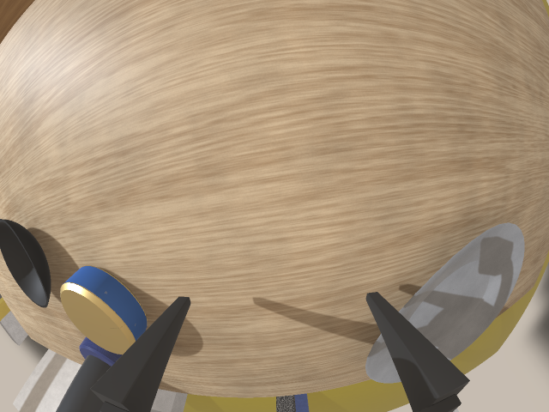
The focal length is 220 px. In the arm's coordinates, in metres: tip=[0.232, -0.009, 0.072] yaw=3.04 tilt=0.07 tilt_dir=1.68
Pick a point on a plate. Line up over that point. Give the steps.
Plate: at (459, 298)
Going straight down, the gripper lands at: (277, 274)
Error right in the image ≈ 0.190 m
Error up in the image ≈ -0.059 m
Image right, in the arm's axes = (cos(yaw), sin(yaw)) = (cos(3.04), sin(3.04)) = (-0.995, 0.101)
Image up, in the arm's axes = (-sin(yaw), cos(yaw)) = (-0.101, -0.995)
Move = error right * image right + error up * image up = 0.190 * (-0.995, 0.101) + (-0.059) * (-0.101, -0.995) = (-0.183, 0.078) m
New position = tip + move = (0.232, -0.009) + (-0.183, 0.078) = (0.049, 0.069) m
Distance to move = sqrt((-0.183)^2 + 0.078^2) = 0.199 m
Lined up before the move (within 0.02 m)? 0.199 >= 0.02, so no
